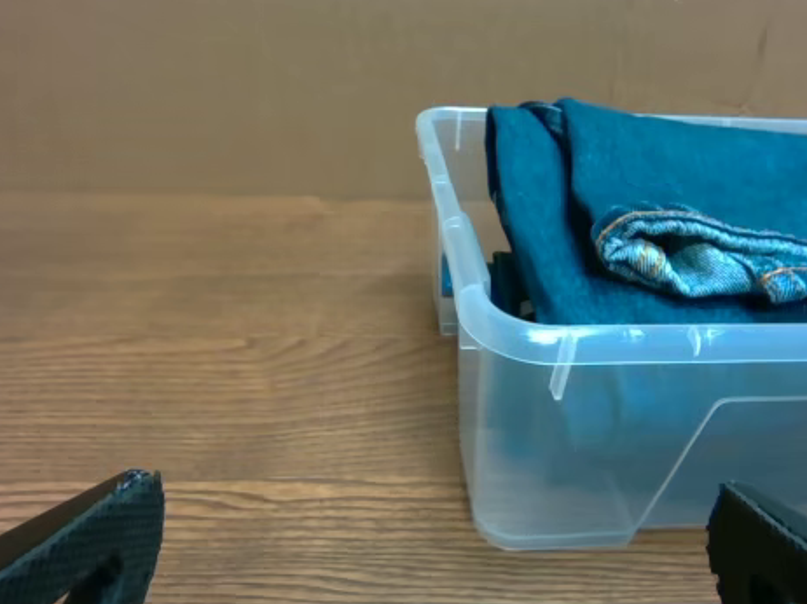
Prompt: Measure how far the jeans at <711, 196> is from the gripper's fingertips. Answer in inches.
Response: 11.2

